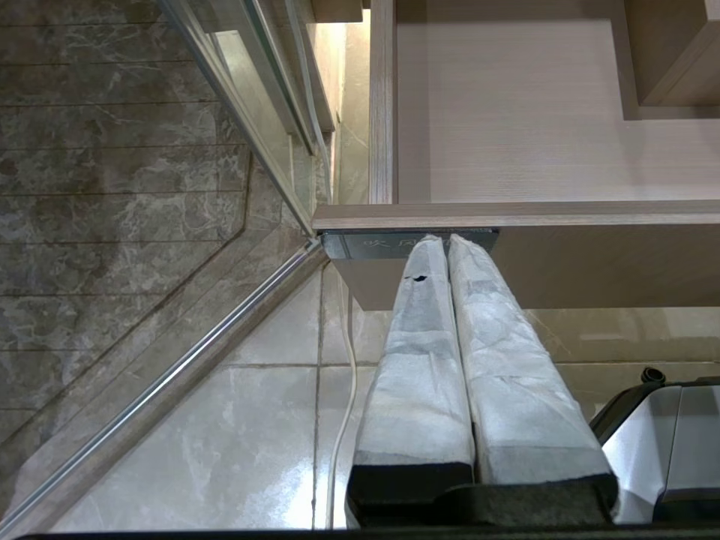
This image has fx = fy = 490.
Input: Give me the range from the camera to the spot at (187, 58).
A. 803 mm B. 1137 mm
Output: A
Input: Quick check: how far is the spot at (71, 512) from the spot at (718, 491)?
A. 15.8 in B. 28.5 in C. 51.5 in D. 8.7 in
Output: B
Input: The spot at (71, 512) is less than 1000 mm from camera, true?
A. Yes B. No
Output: A
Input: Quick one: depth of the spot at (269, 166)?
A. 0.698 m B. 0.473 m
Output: B
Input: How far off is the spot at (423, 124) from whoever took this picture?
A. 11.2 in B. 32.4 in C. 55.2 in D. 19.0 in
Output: D
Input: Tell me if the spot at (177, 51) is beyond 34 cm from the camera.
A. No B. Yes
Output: B
